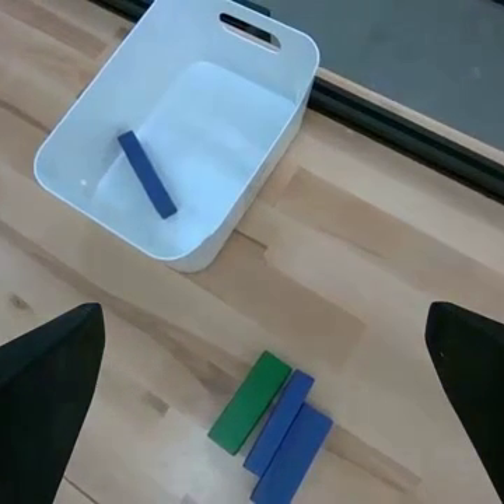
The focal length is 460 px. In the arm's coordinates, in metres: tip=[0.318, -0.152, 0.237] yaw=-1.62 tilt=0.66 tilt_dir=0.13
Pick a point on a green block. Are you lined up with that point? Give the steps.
Green block: pixel (245, 408)
Where the gripper would land, going straight down: (291, 366)
Error right in the picture ≈ -0.034 m
Error up in the picture ≈ -0.029 m
Picture right, in the arm's axes = (cos(yaw), sin(yaw)) = (cos(-1.62), sin(-1.62)) = (-0.049, -0.999)
Picture up, in the arm's axes = (-sin(yaw), cos(yaw)) = (0.999, -0.049)
Move = error right × picture right + error up × picture up = -0.034 × (-0.049, -0.999) + (-0.029) × (0.999, -0.049) = (-0.027, 0.035) m
Target = tip + move = (0.318, -0.152) + (-0.027, 0.035) = (0.291, -0.117) m
Length of the move = √((-0.027)² + 0.035²) = 0.044 m
Lined up (within 0.02 m)? 0.044 ≥ 0.02, so no
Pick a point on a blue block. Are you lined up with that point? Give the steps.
Blue block: pixel (296, 391)
Where the gripper would land, going straight down: (291, 366)
Error right in the picture ≈ 0.002 m
Error up in the picture ≈ -0.017 m
Picture right, in the arm's axes = (cos(yaw), sin(yaw)) = (cos(-1.62), sin(-1.62)) = (-0.049, -0.999)
Picture up, in the arm's axes = (-sin(yaw), cos(yaw)) = (0.999, -0.049)
Move = error right × picture right + error up × picture up = 0.002 × (-0.049, -0.999) + (-0.017) × (0.999, -0.049) = (-0.017, -0.001) m
Target = tip + move = (0.318, -0.152) + (-0.017, -0.001) = (0.301, -0.153) m
Length of the move = √((-0.017)² + (-0.001)²) = 0.017 m
Lined up (within 0.02 m)? 0.017 < 0.02, so yes
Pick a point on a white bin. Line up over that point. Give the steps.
White bin: pixel (193, 86)
Where the gripper would land, going straight down: (291, 366)
Error right in the picture ≈ -0.080 m
Error up in the picture ≈ 0.247 m
Picture right, in the arm's axes = (cos(yaw), sin(yaw)) = (cos(-1.62), sin(-1.62)) = (-0.049, -0.999)
Picture up, in the arm's axes = (-sin(yaw), cos(yaw)) = (0.999, -0.049)
Move = error right × picture right + error up × picture up = -0.080 × (-0.049, -0.999) + 0.247 × (0.999, -0.049) = (0.251, 0.068) m
Target = tip + move = (0.318, -0.152) + (0.251, 0.068) = (0.569, -0.084) m
Length of the move = √(0.251² + 0.068²) = 0.260 m
Lined up before moving (within 0.02 m)? 0.260 ≥ 0.02, so no
